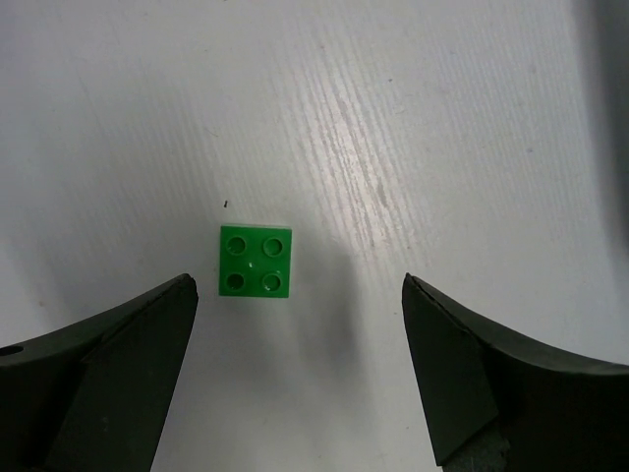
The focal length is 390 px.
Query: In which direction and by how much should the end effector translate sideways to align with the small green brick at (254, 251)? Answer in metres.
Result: 0.022 m to the left
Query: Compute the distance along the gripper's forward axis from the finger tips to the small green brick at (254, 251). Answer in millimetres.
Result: 28 mm
